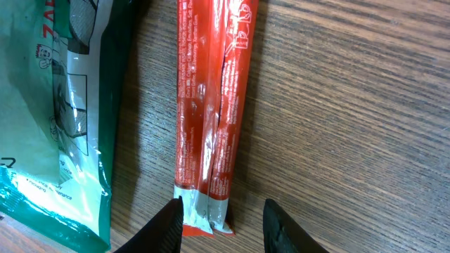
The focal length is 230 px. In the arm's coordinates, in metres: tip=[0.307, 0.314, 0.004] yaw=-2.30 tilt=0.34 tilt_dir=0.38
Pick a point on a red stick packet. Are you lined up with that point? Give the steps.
Red stick packet: pixel (211, 105)
Where the gripper would land: (222, 208)
Gap right in the picture ≈ -0.005 m
Gap up in the picture ≈ 0.044 m
Picture right, in the arm's axes = (cos(yaw), sin(yaw)) = (cos(-2.30), sin(-2.30)) = (-0.666, -0.746)
Picture up, in the arm's axes = (-sin(yaw), cos(yaw)) = (0.746, -0.666)
Move = gap right × picture right + gap up × picture up = -0.005 × (-0.666, -0.746) + 0.044 × (0.746, -0.666) = (0.036, -0.026) m
New position = tip + move = (0.307, 0.314) + (0.036, -0.026) = (0.343, 0.288) m
Distance to move = √(0.036² + (-0.026)²) = 0.044 m
Lined up (within 0.02 m)? 0.044 ≥ 0.02, so no
